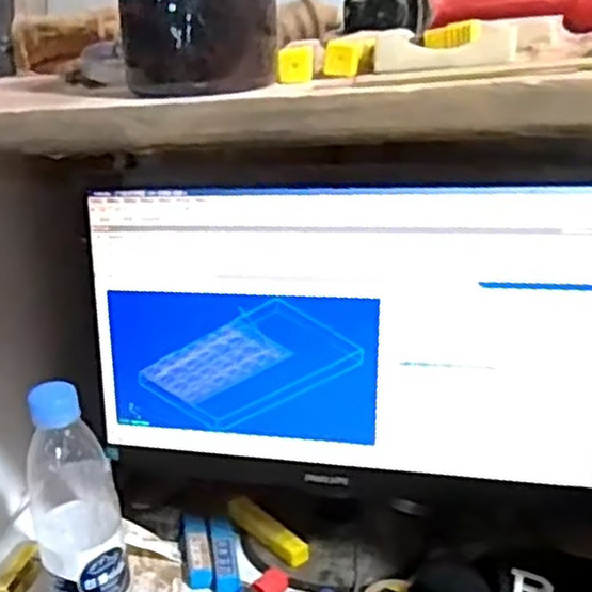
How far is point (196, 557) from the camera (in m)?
0.726
